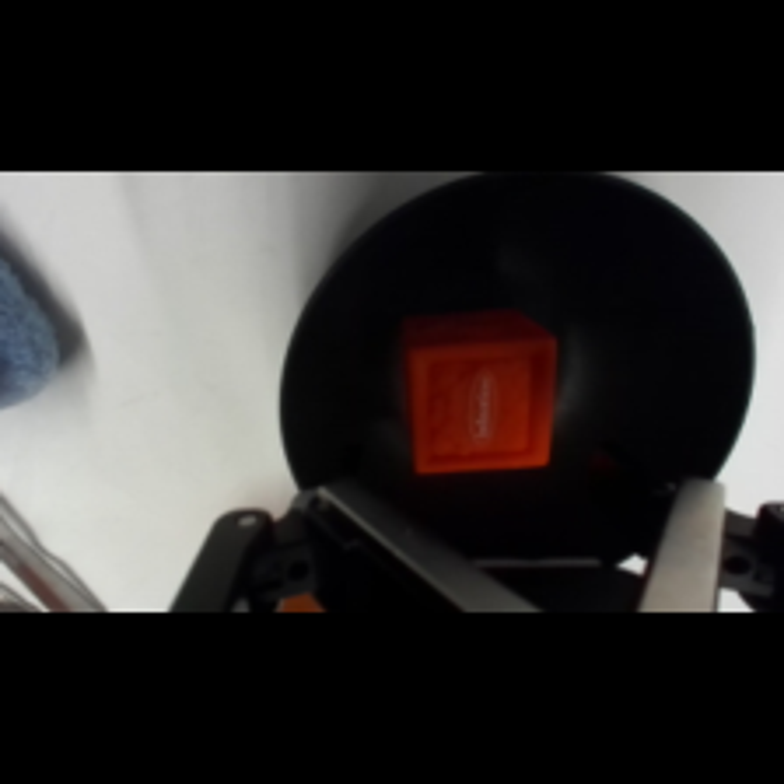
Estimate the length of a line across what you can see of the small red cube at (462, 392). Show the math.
Real size ≈ 5.9 cm
Endpoints: (406, 396), (556, 387)
Apparent size = √((556 − 406)² + (396 − 387)²) = 150 px
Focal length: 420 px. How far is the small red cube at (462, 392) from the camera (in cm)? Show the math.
Distance = focal length × real size / apparent size = 420 × 5.9 / 150 = 16.5 cm
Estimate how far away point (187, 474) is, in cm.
22.7
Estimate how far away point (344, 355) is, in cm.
18.3
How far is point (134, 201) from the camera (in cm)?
17.8
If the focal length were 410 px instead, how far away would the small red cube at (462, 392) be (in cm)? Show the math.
Distance = focal length × real size / apparent size = 410 × 5.9 / 150 = 16.1 cm
